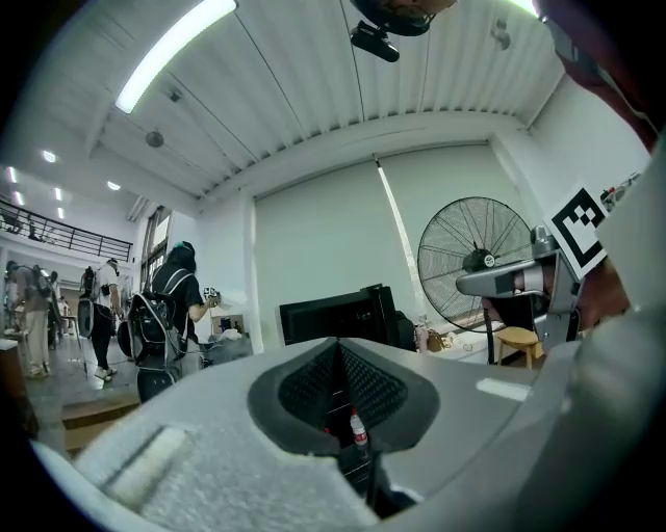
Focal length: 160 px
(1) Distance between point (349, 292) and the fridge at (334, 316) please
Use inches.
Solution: 39in
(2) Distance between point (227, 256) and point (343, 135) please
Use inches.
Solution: 79in
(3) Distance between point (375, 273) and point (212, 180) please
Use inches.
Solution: 100in
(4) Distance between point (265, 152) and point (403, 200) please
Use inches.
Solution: 69in
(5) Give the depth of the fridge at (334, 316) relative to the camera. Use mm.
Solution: 543mm
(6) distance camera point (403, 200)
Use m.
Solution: 1.54m
